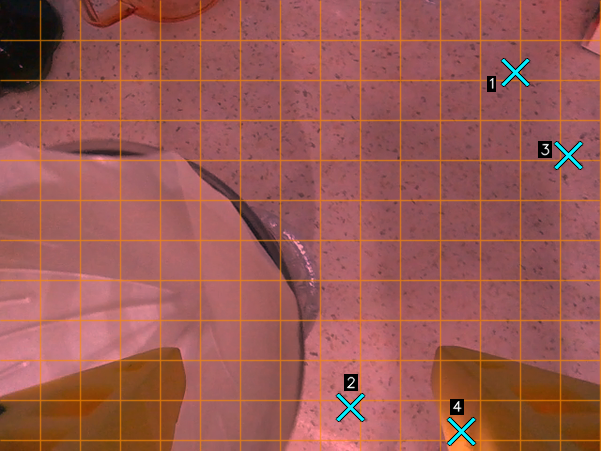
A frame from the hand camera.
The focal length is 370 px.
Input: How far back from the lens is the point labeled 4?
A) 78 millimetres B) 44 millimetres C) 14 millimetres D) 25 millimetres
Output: A
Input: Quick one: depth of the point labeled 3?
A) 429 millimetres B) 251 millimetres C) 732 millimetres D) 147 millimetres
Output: B
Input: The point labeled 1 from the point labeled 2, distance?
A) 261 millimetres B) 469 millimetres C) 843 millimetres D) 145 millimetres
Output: A
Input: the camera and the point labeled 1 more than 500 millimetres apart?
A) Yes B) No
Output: B
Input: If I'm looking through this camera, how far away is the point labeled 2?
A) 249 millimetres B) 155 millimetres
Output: A
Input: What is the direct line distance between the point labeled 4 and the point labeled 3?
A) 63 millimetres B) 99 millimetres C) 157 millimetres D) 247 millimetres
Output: D
